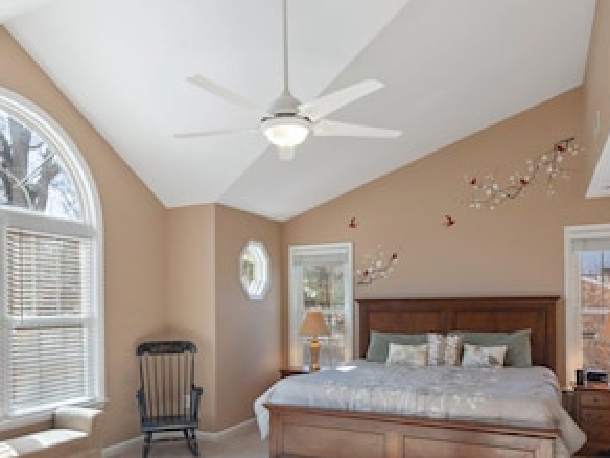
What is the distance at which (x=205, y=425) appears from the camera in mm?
5234

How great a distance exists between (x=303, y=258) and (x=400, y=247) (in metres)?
1.23

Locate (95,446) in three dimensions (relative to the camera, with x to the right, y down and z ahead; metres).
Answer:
(-1.62, 1.68, 3.84)

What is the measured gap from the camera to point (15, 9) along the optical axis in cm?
352

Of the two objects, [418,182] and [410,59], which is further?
[418,182]

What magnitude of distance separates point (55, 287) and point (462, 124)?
422cm

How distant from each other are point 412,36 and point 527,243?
2819 mm

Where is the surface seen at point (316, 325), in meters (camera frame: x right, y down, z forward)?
(0.11, 1.11, 5.95)

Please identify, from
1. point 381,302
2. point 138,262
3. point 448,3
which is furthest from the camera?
point 381,302

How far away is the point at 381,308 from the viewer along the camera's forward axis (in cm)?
615

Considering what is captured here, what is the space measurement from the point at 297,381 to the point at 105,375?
69.9 inches

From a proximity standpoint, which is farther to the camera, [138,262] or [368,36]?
[138,262]

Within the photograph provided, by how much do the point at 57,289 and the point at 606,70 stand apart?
4.26m

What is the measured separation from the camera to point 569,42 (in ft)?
15.5

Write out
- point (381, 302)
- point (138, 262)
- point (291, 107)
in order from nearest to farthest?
point (291, 107) < point (138, 262) < point (381, 302)

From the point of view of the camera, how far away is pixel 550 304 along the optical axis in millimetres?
5520

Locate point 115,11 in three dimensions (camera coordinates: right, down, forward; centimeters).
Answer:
(-125, -138, 369)

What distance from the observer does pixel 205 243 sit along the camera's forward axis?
5.45 meters

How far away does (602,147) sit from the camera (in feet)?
13.2

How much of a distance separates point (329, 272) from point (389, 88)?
2.77m

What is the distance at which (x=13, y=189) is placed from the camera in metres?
4.06

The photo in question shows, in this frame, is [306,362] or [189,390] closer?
[189,390]

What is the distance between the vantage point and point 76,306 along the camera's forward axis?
450 cm
